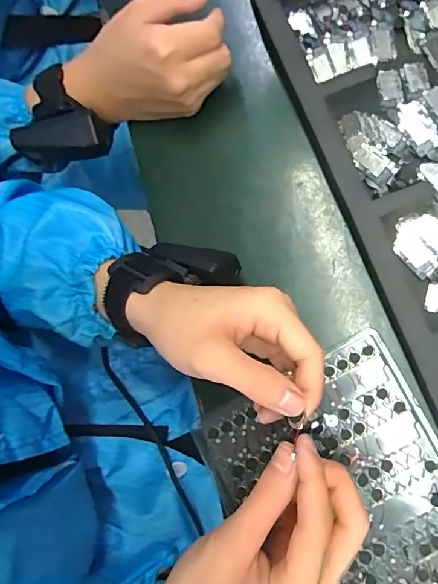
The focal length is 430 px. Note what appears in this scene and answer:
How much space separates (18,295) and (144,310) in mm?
91

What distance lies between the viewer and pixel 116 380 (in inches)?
18.72

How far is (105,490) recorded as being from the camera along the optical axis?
0.436 metres

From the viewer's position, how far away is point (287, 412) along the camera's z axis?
24.0 cm

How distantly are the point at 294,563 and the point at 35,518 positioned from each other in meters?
0.176

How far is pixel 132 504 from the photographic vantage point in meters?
0.446

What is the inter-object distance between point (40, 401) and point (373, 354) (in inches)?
9.87

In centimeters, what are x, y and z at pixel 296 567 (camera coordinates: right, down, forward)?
(4.3, 13.9, 20.8)

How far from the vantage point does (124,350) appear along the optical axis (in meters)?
0.496

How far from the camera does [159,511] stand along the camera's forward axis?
1.470 ft

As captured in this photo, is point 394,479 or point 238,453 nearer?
point 394,479

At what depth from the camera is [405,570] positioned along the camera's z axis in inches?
11.45

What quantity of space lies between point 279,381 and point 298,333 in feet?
0.106

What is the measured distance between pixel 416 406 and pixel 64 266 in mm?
274

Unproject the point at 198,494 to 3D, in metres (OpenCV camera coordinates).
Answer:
(-0.009, 0.208, 0.454)

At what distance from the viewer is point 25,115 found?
42.5cm

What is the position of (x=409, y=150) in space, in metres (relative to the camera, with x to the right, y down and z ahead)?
(0.168, -0.121, 0.339)

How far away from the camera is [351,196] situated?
0.338m

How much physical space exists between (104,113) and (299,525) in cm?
37.8
